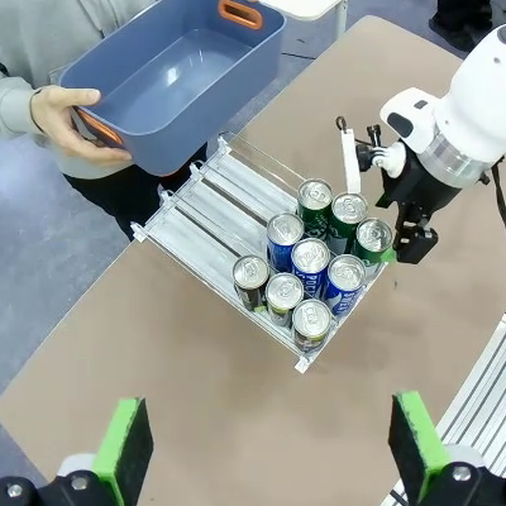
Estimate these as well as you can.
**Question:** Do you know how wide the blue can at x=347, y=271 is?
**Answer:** 4.9cm

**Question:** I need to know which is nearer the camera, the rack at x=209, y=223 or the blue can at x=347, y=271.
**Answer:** the blue can

